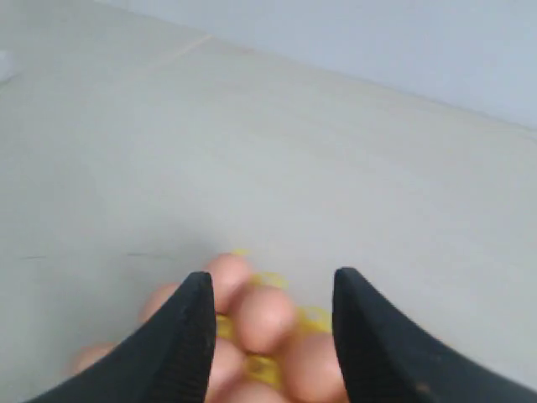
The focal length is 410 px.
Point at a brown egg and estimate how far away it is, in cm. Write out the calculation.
Position in the image: (263, 316)
Opposite edges: (240, 341), (286, 293)
Span in the image = sqrt((286 - 240)**2 + (341 - 293)**2) = 66 px
True span ~ 4.2 cm
Distance from the camera = focal length * true span / span in the image = 410 * 4.2 / 66 = 26.1 cm
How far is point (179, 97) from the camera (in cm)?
60.1
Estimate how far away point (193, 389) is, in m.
0.09
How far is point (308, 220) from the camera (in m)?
0.40
